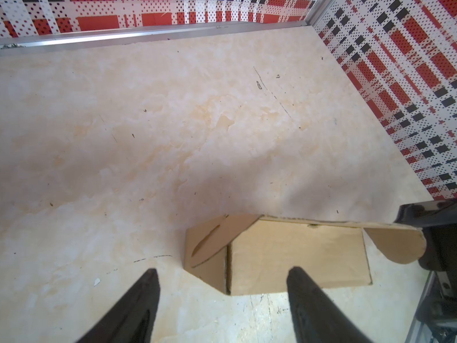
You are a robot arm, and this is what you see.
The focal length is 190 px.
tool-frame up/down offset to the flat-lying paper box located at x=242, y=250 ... 26 mm down
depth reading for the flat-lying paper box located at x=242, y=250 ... 142 mm
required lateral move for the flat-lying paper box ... right
